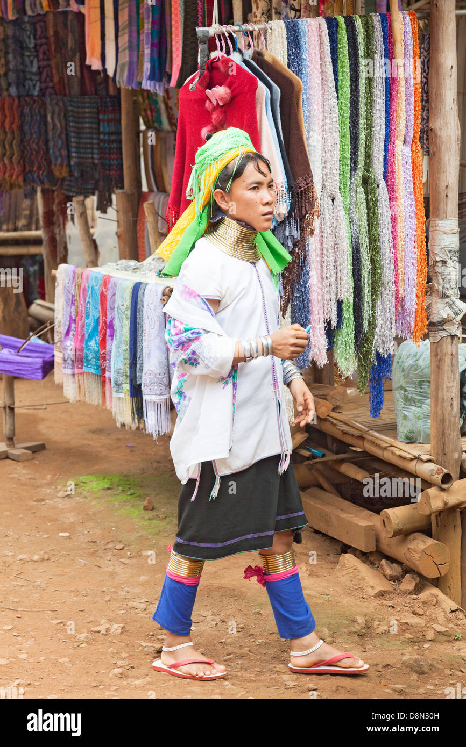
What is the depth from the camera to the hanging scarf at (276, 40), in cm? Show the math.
Edge pixels: (281, 20), (284, 64)
Physical size across the view ≈ 19.9 cm
Size in the image = √((284 - 281)² + (64 - 20)²) = 44 px
Focal length ≈ 780 px
Depth = focal length × physical size / size in the image = 780 × 19.9 / 44 = 352.8 cm
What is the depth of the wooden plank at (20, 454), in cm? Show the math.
Edge pixels: (7, 455), (33, 456)
Physical size across the view ≈ 20.8 cm
Size in the image = √((33 - 7)² + (456 - 455)²) = 26 px
Depth = focal length × physical size / size in the image = 780 × 20.8 / 26 = 624.0 cm
